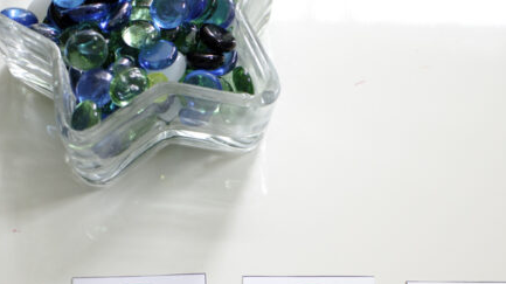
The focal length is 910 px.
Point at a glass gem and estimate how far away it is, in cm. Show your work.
Pixel: (85, 50)
Edges: (64, 57), (106, 43)
Size in pixels = √((106 − 64)² + (57 − 43)²) = 44 px
Physical size ≈ 1.6 cm
Distance from the camera = focal length × physical size ÷ size in pixels = 910 × 1.6 ÷ 44 = 33.1 cm
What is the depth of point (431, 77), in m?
0.390
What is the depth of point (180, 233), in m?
0.365
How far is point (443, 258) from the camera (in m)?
0.370
